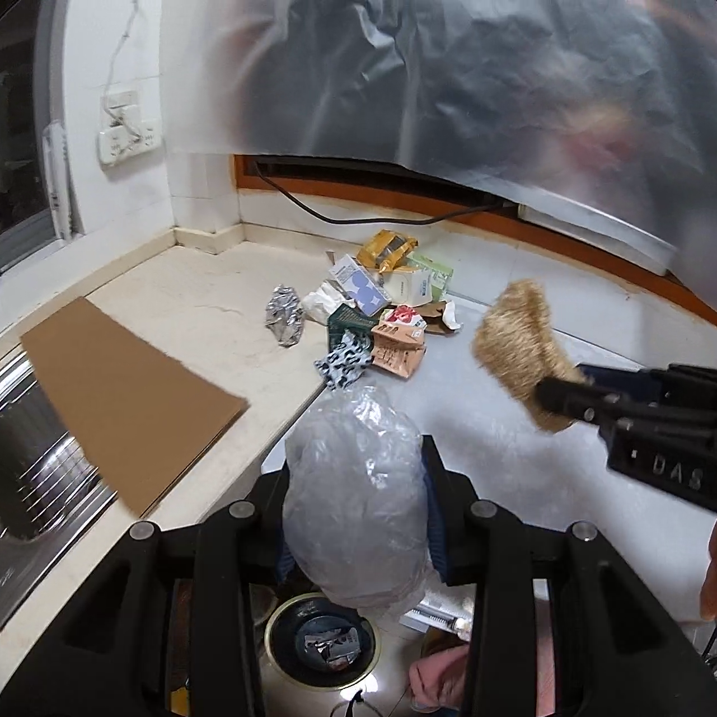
Where, left or right, would the wall socket be in a top-bottom flipped copy of the picture? Left.
Measuring horizontal pixel position from the image's left edge, is the wall socket nearer to that edge than the foil ball? Yes.
If the photo is trimmed a little at a time from the top, which of the foil ball or the wall socket gets cut off first? The wall socket.
Turn the image a quarter turn anticlockwise: which of the wall socket or the foil ball is then nearer the left-hand edge? The wall socket.
